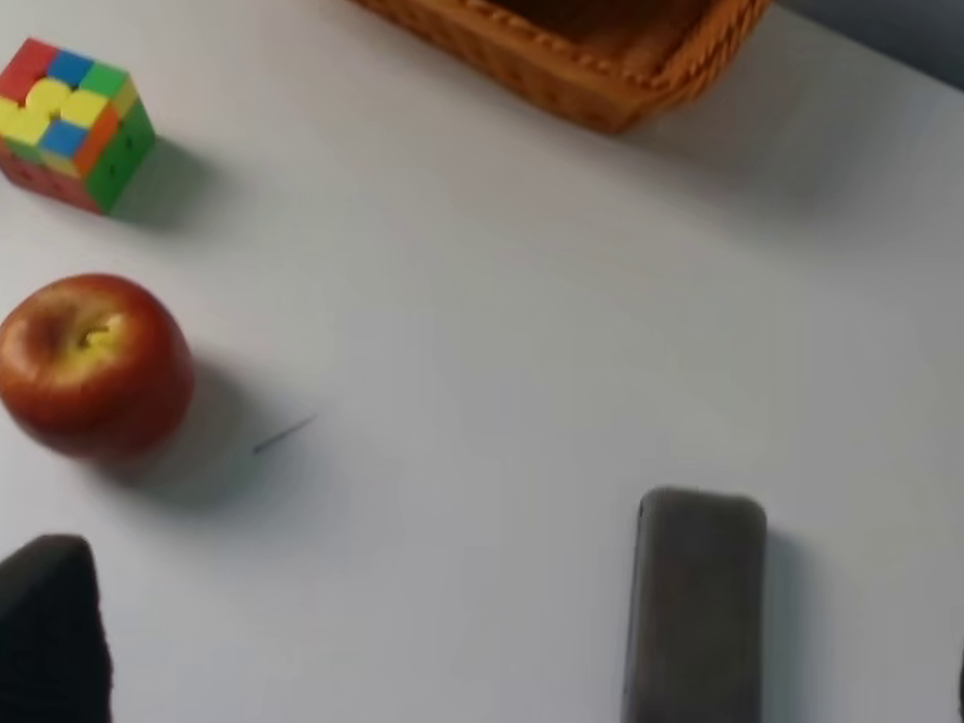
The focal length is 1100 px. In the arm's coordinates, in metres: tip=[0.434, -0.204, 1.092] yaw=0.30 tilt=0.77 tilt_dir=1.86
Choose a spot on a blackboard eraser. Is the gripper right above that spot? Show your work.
Blackboard eraser: pixel (698, 598)
Going straight down, the gripper lands at: (495, 691)
Gap right in the picture ≈ 0.083 m
Gap up in the picture ≈ 0.034 m
Picture right, in the arm's axes = (cos(yaw), sin(yaw)) = (cos(0.30), sin(0.30)) = (0.955, 0.296)
Picture up, in the arm's axes = (-sin(yaw), cos(yaw)) = (-0.296, 0.955)
Move = gap right × picture right + gap up × picture up = 0.083 × (0.955, 0.296) + 0.034 × (-0.296, 0.955) = (0.069, 0.057) m
Target = tip + move = (0.434, -0.204) + (0.069, 0.057) = (0.503, -0.147) m
Length of the move = √(0.069² + 0.057²) = 0.089 m
Lined up (within 0.02 m)? 0.089 ≥ 0.02, so no
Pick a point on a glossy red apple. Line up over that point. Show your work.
Glossy red apple: pixel (92, 363)
Going straight down, the gripper lands at: (495, 691)
Gap right in the picture ≈ -0.159 m
Gap up in the picture ≈ 0.123 m
Picture right, in the arm's axes = (cos(yaw), sin(yaw)) = (cos(0.30), sin(0.30)) = (0.955, 0.296)
Picture up, in the arm's axes = (-sin(yaw), cos(yaw)) = (-0.296, 0.955)
Move = gap right × picture right + gap up × picture up = -0.159 × (0.955, 0.296) + 0.123 × (-0.296, 0.955) = (-0.188, 0.070) m
Target = tip + move = (0.434, -0.204) + (-0.188, 0.070) = (0.246, -0.134) m
Length of the move = √((-0.188)² + 0.070²) = 0.201 m
Lined up before the move (within 0.02 m)? 0.201 ≥ 0.02, so no
